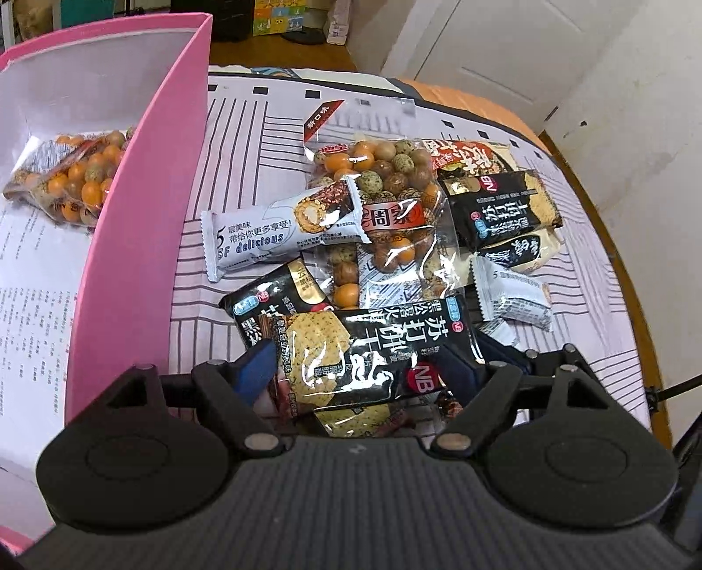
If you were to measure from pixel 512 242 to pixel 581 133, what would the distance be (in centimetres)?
153.9

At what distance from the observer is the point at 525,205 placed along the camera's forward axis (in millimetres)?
237

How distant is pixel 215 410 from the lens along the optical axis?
71mm

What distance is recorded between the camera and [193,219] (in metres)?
0.196

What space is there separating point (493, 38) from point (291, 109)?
1162 mm

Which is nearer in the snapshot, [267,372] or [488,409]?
[488,409]

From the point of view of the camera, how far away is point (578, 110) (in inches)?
47.25

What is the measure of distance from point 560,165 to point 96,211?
1.796m

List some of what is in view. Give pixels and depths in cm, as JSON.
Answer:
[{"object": "wooden floor", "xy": [281, 55], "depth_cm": 112.5}]

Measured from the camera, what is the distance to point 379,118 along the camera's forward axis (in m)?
0.310

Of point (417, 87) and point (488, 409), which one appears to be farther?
point (417, 87)

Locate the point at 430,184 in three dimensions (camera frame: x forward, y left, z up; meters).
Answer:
(0.211, -0.051, 0.058)

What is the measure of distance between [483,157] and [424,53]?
103.5 centimetres

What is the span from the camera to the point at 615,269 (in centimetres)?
112.5

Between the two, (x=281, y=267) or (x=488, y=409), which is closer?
(x=488, y=409)

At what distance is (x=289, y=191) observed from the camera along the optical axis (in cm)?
22.9

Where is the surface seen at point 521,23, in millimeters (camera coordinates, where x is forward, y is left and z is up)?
(866, -643, 962)

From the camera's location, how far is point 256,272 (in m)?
0.193
